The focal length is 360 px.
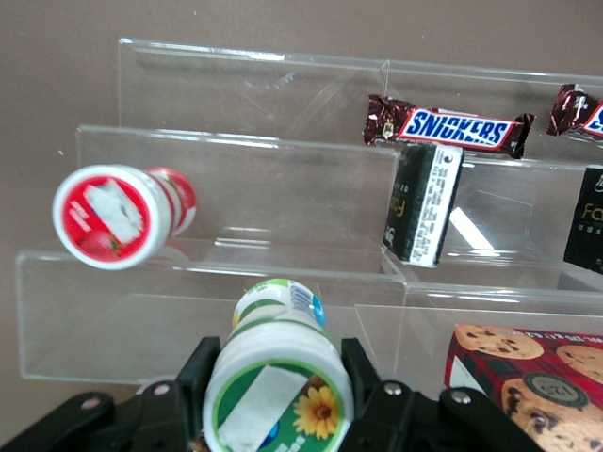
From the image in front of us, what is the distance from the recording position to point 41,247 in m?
0.357

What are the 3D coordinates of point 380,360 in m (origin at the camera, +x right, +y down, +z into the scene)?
(0.048, 0.086, 0.232)

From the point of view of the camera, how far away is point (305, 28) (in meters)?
0.333

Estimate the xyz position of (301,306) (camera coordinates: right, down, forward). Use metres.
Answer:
(-0.002, 0.039, 0.179)

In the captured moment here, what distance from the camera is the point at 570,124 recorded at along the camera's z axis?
1.021 feet

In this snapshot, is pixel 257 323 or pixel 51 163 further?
pixel 51 163

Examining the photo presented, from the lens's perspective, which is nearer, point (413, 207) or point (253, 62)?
point (413, 207)

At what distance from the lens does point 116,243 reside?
0.187 meters

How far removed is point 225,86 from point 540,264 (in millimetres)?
339

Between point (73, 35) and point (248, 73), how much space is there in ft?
0.531

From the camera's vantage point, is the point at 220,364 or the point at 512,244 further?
the point at 512,244

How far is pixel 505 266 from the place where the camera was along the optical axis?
0.340 metres

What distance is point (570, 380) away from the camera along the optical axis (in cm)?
17.0

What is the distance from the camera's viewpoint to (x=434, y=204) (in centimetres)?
21.8

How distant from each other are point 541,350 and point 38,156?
0.432 metres

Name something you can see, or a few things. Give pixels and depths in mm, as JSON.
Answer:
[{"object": "green gum", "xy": [274, 386], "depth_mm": 124}]

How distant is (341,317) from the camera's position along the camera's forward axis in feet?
0.751

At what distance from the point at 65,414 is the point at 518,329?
0.233 m
